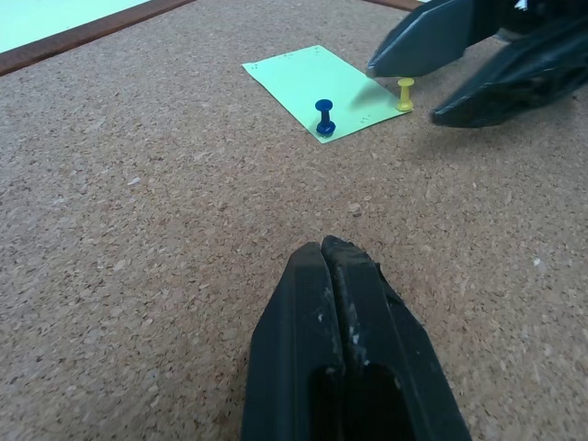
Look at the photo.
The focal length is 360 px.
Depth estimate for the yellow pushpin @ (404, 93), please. The estimated depth of the yellow pushpin @ (404, 93) from the camera is 157 millimeters.
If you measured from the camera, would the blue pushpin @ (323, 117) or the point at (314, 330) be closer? Comparing the blue pushpin @ (323, 117) with the point at (314, 330), the nearer to the camera is the point at (314, 330).
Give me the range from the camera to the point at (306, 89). Seen from the camera, the point at (306, 89) lies at a depth of 173 millimeters.
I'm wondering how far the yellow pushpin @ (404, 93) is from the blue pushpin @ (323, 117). From the blue pushpin @ (323, 117) to the yellow pushpin @ (404, 93) it is 41 millimeters.
